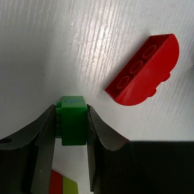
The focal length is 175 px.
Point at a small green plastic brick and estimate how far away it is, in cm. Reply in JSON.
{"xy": [72, 125], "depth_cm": 13.1}
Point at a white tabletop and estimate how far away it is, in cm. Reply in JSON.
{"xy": [3, 47], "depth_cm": 14.3}
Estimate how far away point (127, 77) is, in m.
0.140
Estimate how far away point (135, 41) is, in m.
0.152
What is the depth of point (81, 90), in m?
0.158
